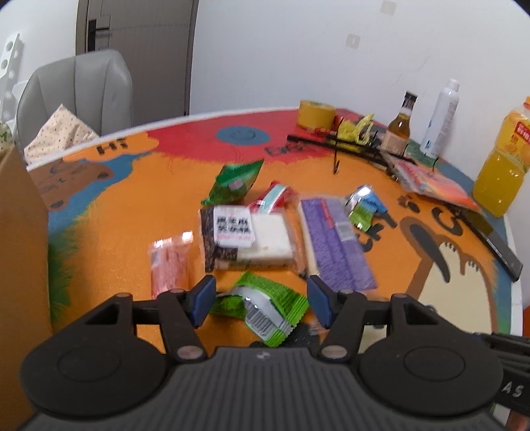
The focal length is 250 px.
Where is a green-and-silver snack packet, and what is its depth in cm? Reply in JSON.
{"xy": [271, 309], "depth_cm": 13.5}
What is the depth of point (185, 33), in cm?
136.6
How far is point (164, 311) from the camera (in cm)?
8.1
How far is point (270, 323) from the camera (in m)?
0.134
